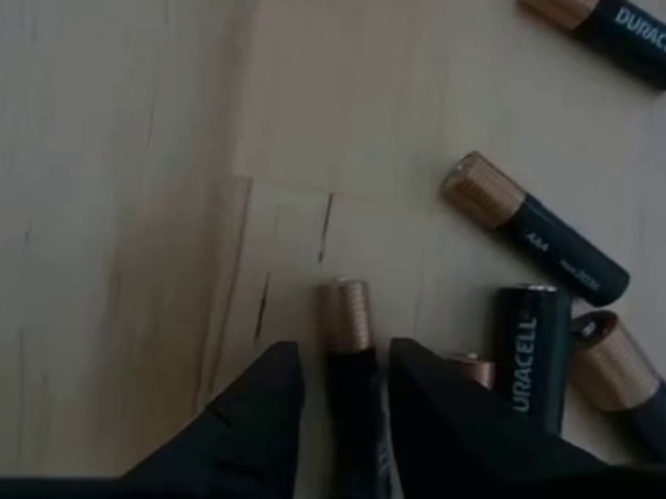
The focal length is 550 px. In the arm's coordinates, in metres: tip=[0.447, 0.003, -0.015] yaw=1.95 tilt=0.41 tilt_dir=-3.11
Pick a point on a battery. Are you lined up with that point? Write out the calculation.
Battery: at (349, 368)
Spot straight below the gripper: (327, 359)
Gap right in the picture ≈ 0.003 m
Gap up in the picture ≈ -0.001 m
Picture right, in the arm's axes = (cos(yaw), sin(yaw)) = (cos(1.95), sin(1.95)) = (-0.370, 0.929)
Picture up, in the arm's axes = (-sin(yaw), cos(yaw)) = (-0.929, -0.370)
Move = gap right * picture right + gap up * picture up = 0.003 * (-0.370, 0.929) + (-0.001) * (-0.929, -0.370) = (0.000, 0.003) m
Goal = tip + move = (0.447, 0.003) + (0.000, 0.003) = (0.447, 0.006) m
Length of the move = sqrt(0.000^2 + 0.003^2) = 0.003 m
Lined up (within 0.02 m)? 0.003 < 0.02, so yes
